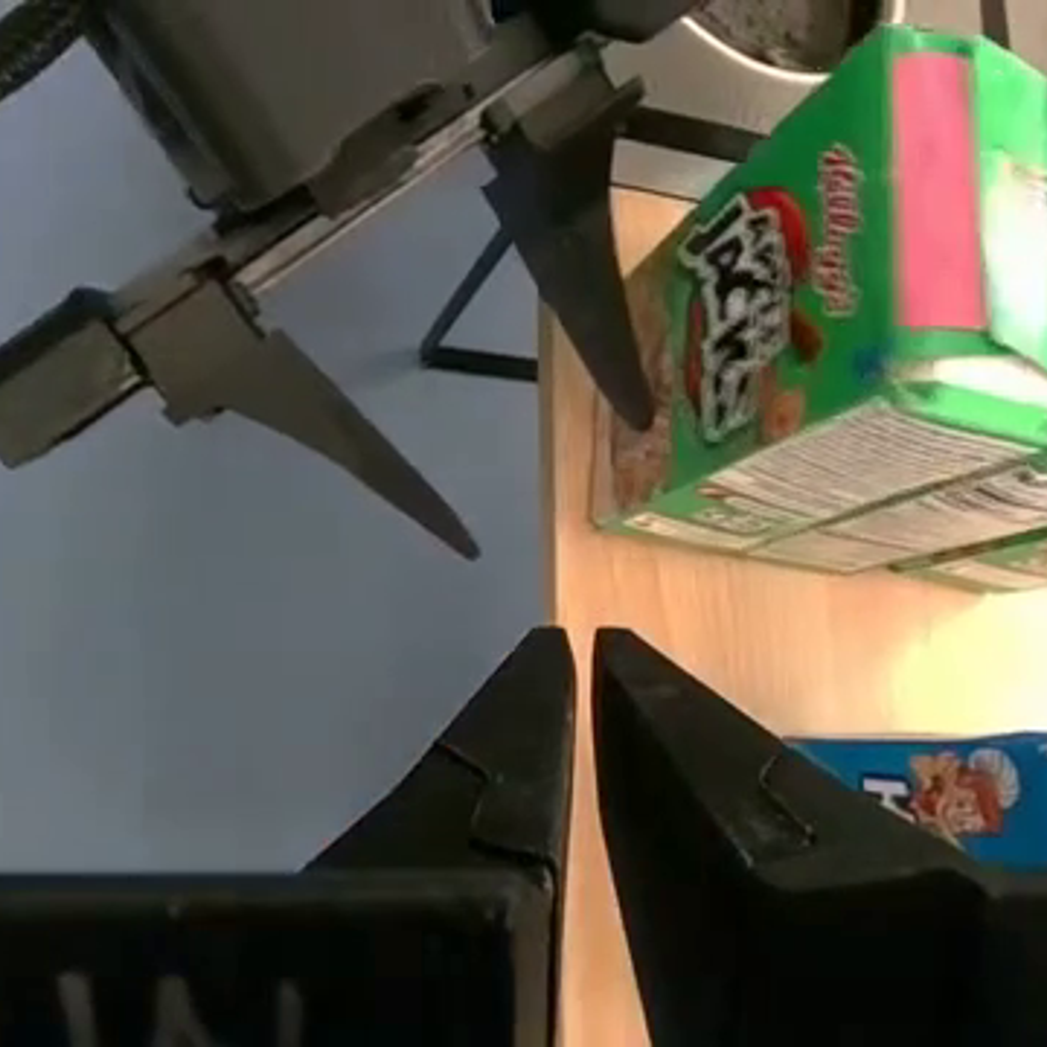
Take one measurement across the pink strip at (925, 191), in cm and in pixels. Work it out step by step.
Physical size ≈ 1.4 cm
Opposite edges: (896, 193), (975, 189)
Size in the image = √((975 - 896)² + (193 - 189)²) = 79 px
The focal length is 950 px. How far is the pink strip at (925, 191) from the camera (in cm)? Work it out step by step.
Distance = focal length · physical size / size in the image = 950 · 1.4 / 79 = 16.8 cm
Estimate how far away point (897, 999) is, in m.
0.040
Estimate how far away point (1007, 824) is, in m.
0.156
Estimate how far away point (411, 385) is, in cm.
41.4
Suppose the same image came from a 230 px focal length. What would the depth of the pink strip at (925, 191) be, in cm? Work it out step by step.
Distance = focal length · physical size / size in the image = 230 · 1.4 / 79 = 4.1 cm
